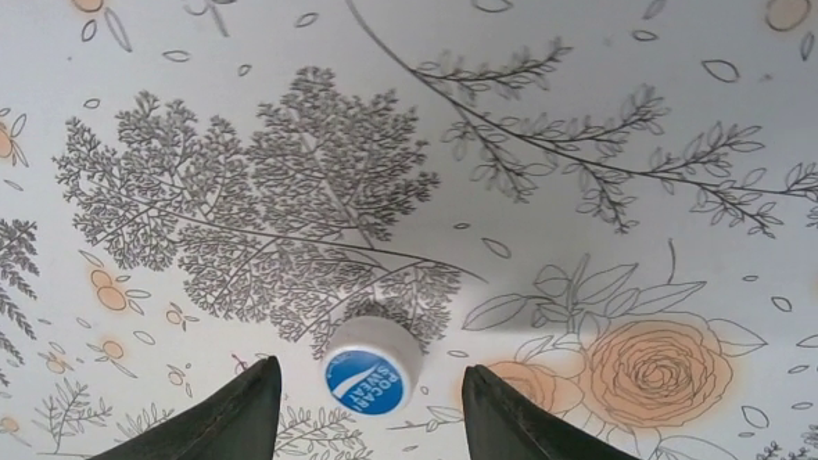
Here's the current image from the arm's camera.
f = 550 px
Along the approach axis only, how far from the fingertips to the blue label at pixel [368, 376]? ~7 millimetres
